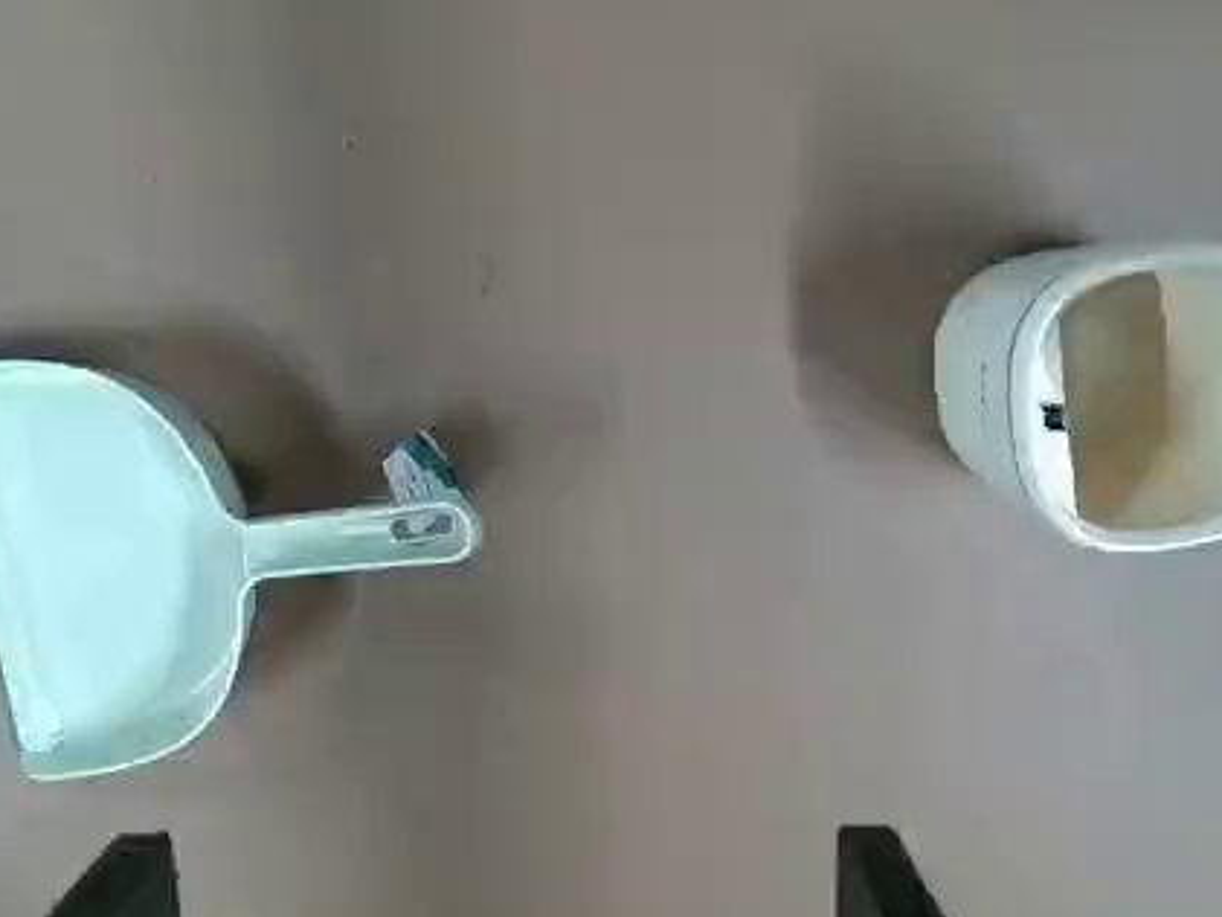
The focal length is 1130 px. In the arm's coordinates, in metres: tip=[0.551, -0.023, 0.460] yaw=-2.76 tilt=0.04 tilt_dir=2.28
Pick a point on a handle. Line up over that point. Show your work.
Handle: at (422, 532)
Spot straight below the gripper: (555, 416)
Error right in the picture ≈ -0.064 m
Error up in the picture ≈ -0.046 m
Picture right, in the arm's axes = (cos(yaw), sin(yaw)) = (cos(-2.76), sin(-2.76)) = (-0.928, -0.372)
Picture up, in the arm's axes = (-sin(yaw), cos(yaw)) = (0.372, -0.928)
Move = error right × picture right + error up × picture up = -0.064 × (-0.928, -0.372) + (-0.046) × (0.372, -0.928) = (0.042, 0.066) m
New position = tip + move = (0.551, -0.023) + (0.042, 0.066) = (0.593, 0.043) m
Distance to move = √(0.042² + 0.066²) = 0.078 m
Lined up before the move (within 0.02 m)? 0.078 ≥ 0.02, so no
